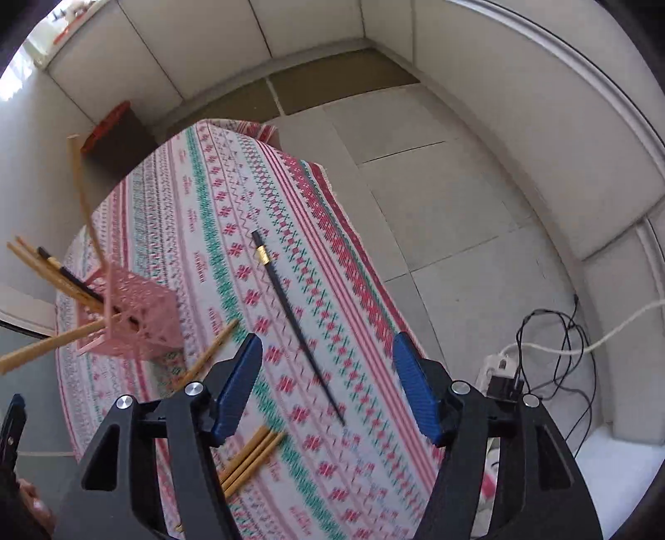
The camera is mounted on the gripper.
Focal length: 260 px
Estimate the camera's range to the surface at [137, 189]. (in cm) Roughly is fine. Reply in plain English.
About 35 cm.

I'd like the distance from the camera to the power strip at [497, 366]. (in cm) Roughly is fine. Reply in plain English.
38 cm or so.

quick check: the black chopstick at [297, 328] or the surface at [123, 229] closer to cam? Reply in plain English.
The nearer one is the black chopstick at [297, 328].

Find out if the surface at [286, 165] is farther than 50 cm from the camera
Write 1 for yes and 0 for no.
0

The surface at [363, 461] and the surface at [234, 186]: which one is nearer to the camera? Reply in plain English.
the surface at [363, 461]

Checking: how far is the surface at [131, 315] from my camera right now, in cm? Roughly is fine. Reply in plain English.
17 cm or so.

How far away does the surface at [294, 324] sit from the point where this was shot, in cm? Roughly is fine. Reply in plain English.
About 23 cm from the camera.

